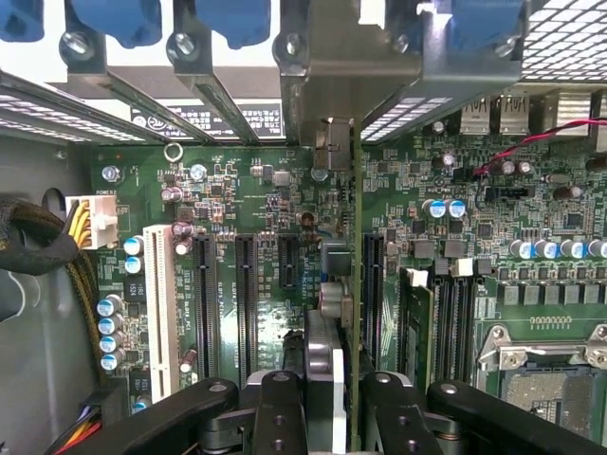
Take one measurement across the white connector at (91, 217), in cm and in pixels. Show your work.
Real size ≈ 2.4 cm
Opposite edges: (90, 195), (94, 250)
Apparent size = √((94 - 90)² + (250 - 195)²) = 55 px
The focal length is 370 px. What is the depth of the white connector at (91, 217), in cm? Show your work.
Distance from the camera = focal length × real size / apparent size = 370 × 2.4 / 55 = 16.1 cm
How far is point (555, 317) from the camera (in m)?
0.192
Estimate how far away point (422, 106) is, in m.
0.095
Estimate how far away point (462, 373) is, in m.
0.192
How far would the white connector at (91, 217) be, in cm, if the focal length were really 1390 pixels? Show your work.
Distance from the camera = focal length × real size / apparent size = 1390 × 2.4 / 55 = 60.7 cm
